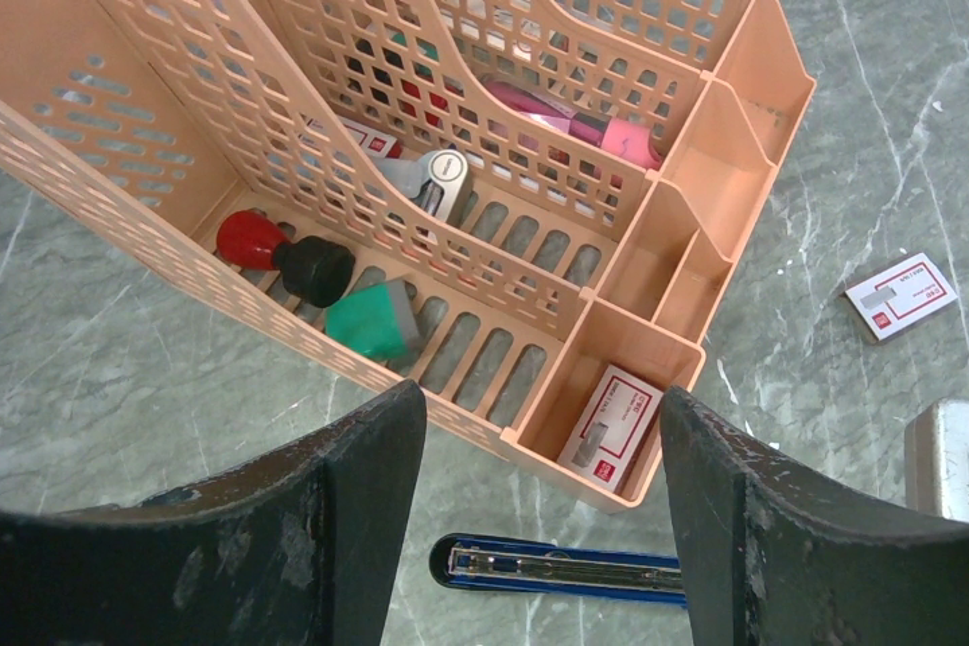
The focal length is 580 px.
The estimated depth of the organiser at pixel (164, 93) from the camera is 308 millimetres.
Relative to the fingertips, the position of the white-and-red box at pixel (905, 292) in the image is higher.
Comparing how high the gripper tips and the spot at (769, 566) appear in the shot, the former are higher.
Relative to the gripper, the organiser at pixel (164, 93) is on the left.
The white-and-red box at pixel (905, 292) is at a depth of 385 millimetres.
